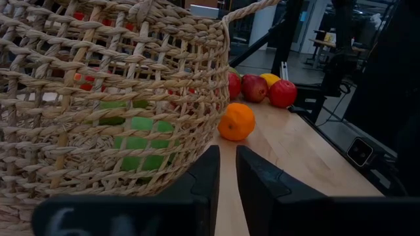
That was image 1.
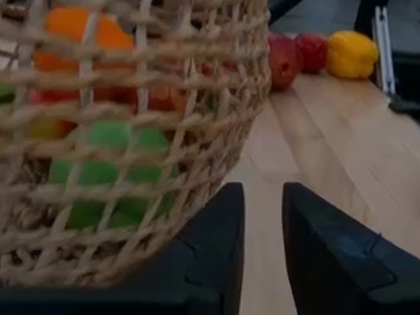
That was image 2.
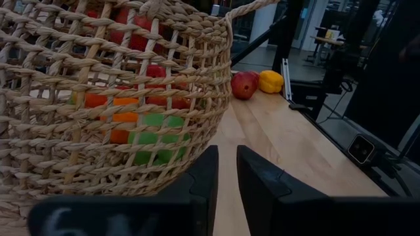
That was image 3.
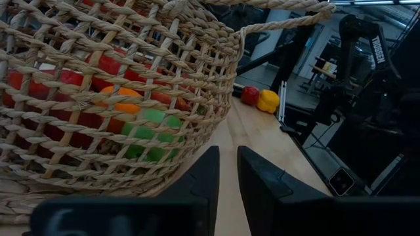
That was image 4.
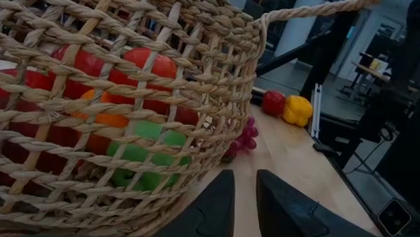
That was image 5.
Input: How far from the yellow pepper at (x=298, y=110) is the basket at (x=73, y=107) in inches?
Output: The basket at (x=73, y=107) and the yellow pepper at (x=298, y=110) are 23.6 inches apart.
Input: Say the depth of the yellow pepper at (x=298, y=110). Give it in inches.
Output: From where the picture was taken, the yellow pepper at (x=298, y=110) is about 27.5 inches away.
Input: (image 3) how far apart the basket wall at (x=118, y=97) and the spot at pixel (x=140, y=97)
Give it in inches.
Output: The distance from the basket wall at (x=118, y=97) to the spot at pixel (x=140, y=97) is 0.7 inches.
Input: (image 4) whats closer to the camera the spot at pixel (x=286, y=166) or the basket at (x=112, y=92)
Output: Out of the spot at pixel (x=286, y=166) and the basket at (x=112, y=92), closest to the camera is the basket at (x=112, y=92).
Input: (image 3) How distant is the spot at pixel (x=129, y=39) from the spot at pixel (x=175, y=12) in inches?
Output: A straight line from the spot at pixel (x=175, y=12) to the spot at pixel (x=129, y=39) would be 2.4 inches long.
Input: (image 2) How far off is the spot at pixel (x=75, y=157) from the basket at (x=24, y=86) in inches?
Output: The distance from the basket at (x=24, y=86) to the spot at pixel (x=75, y=157) is 0.8 inches.
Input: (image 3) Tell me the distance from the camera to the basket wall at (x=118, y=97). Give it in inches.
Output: The z-distance from the camera to the basket wall at (x=118, y=97) is 7.4 inches.
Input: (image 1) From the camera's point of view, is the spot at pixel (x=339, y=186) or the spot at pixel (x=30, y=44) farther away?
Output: Comparing the spot at pixel (x=30, y=44) with the spot at pixel (x=339, y=186), the object at greater depth is the spot at pixel (x=339, y=186).
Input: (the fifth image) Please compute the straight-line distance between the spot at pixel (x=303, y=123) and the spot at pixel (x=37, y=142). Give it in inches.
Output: The distance from the spot at pixel (x=303, y=123) to the spot at pixel (x=37, y=142) is 25.0 inches.
